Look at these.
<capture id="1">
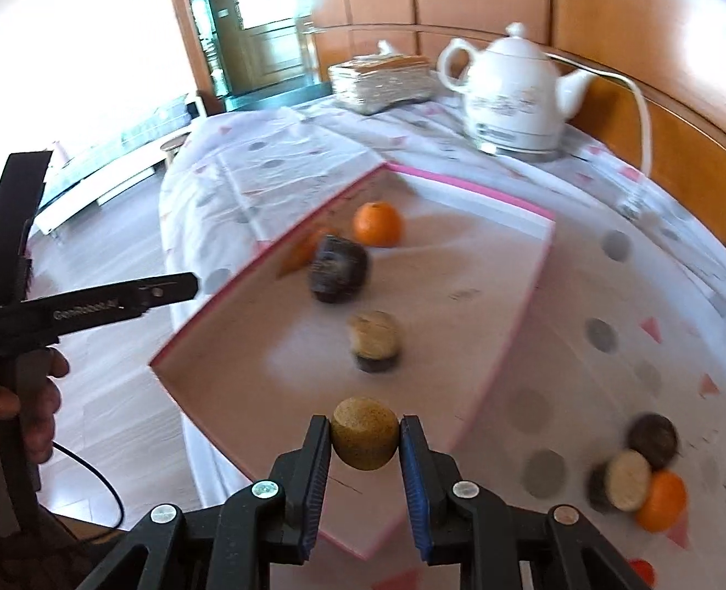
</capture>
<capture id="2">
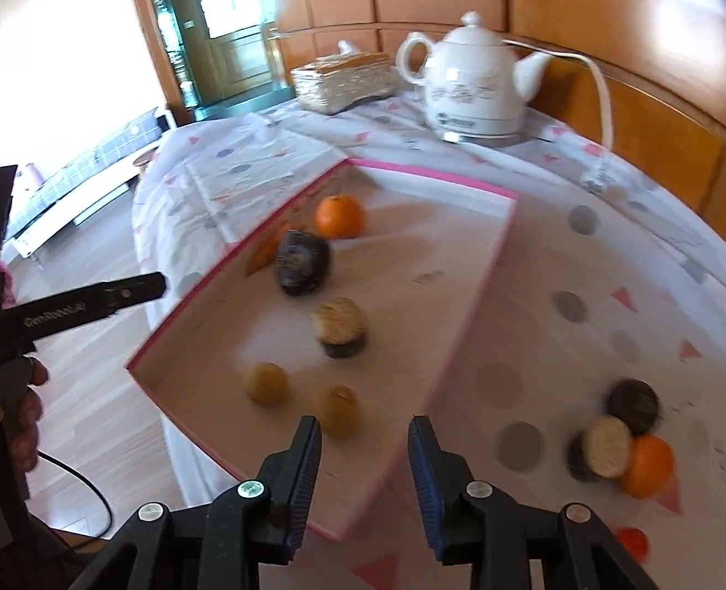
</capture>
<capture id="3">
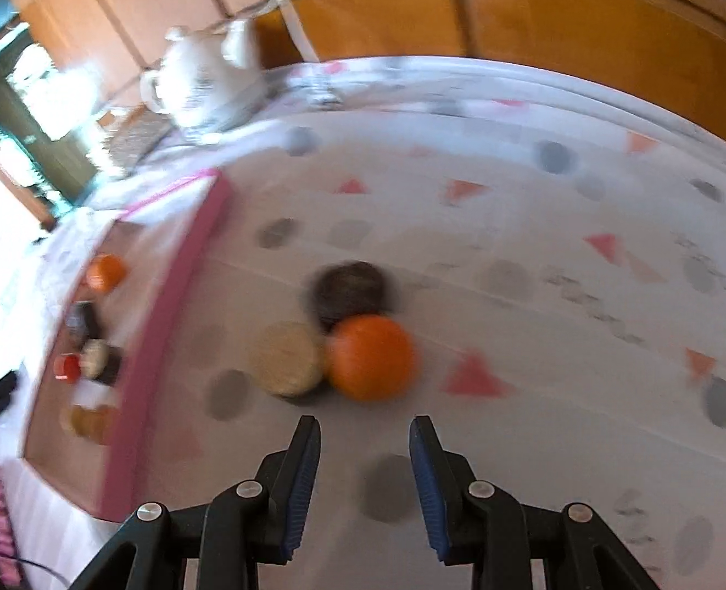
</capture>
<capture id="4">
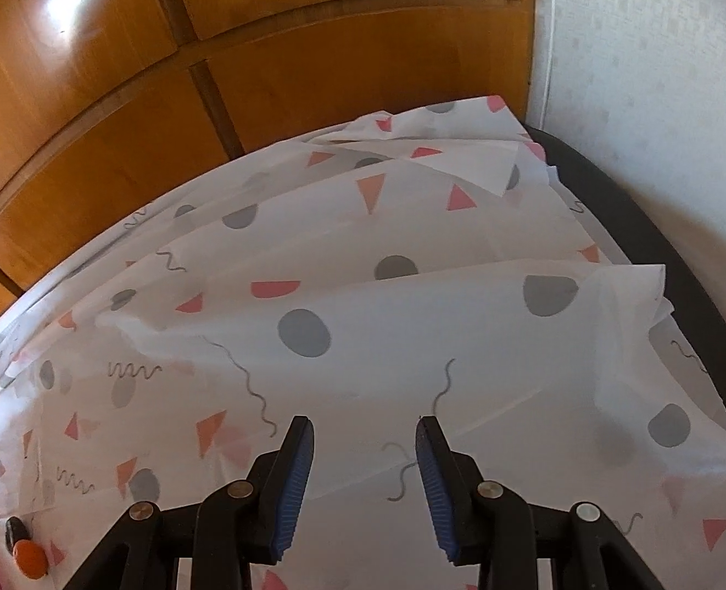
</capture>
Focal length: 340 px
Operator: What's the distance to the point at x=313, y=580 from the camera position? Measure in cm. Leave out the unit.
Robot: 13.0
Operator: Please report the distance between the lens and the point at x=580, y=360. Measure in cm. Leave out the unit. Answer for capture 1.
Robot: 19.9
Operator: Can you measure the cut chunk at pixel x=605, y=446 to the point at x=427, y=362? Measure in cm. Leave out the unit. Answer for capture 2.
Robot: 12.1
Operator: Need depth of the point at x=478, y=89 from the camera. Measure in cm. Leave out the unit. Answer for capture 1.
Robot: 37.7
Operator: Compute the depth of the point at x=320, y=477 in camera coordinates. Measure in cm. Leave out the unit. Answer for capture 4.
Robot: 16.3
